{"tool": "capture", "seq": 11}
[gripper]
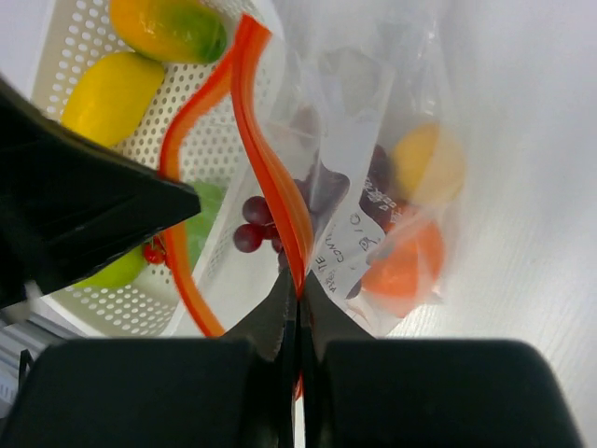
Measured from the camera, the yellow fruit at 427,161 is 12 inches away.
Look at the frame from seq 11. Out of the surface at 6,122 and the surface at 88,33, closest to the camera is the surface at 6,122.
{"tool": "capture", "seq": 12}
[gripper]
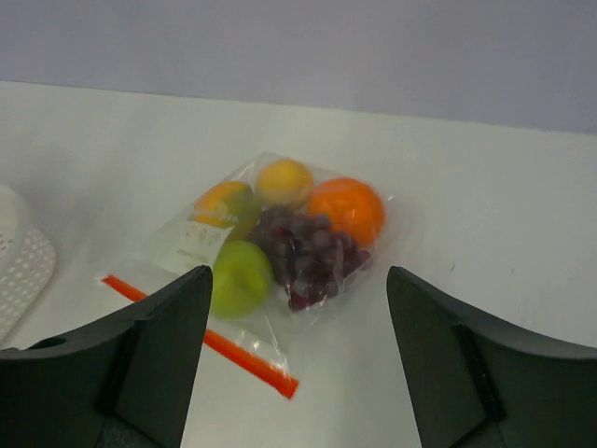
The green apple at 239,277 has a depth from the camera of 13 inches.
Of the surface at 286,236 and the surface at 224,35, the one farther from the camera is the surface at 224,35.
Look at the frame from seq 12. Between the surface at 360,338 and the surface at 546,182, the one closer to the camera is the surface at 360,338.
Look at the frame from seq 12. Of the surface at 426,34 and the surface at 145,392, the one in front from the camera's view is the surface at 145,392.
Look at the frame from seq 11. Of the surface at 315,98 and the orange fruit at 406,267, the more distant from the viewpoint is the surface at 315,98.
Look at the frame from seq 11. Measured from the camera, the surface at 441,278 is 13 inches away.
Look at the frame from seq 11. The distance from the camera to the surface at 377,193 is 12 inches.
